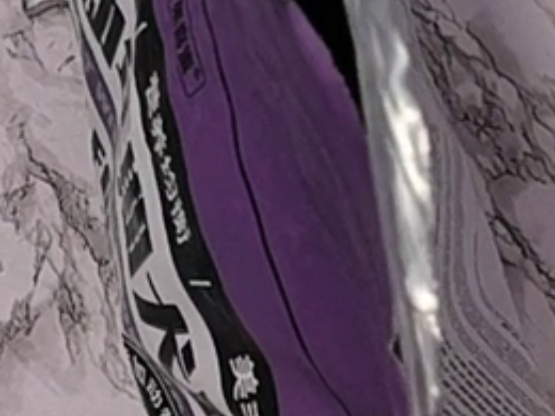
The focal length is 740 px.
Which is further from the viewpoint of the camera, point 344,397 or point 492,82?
point 492,82

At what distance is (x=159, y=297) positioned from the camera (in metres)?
0.155

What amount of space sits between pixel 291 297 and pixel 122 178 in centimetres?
7.5

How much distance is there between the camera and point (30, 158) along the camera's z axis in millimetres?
386

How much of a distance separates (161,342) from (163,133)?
50 mm

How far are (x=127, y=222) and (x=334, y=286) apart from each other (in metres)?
0.083

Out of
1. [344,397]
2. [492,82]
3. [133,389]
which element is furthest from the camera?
[492,82]

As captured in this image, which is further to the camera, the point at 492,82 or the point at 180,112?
the point at 492,82

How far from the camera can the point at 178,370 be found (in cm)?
15.7

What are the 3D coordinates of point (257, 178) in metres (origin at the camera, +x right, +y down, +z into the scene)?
(-0.003, -0.004, 0.111)

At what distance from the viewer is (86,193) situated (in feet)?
1.264

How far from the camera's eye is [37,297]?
366 mm

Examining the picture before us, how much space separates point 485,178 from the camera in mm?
421

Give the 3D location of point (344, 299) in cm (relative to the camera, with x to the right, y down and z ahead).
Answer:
(0.9, 1.2, 9.8)

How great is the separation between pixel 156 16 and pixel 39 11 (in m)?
0.305

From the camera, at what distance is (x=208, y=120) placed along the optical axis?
12.3 cm

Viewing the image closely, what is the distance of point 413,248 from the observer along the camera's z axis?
7.9 cm

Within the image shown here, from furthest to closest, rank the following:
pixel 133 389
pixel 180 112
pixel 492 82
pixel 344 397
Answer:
pixel 492 82, pixel 133 389, pixel 180 112, pixel 344 397

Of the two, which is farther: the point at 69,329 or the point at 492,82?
the point at 492,82

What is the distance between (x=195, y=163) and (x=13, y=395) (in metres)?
0.274

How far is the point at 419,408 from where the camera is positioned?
80 millimetres

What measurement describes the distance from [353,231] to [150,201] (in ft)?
0.224

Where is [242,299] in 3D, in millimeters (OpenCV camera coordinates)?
(-6, 15, 124)
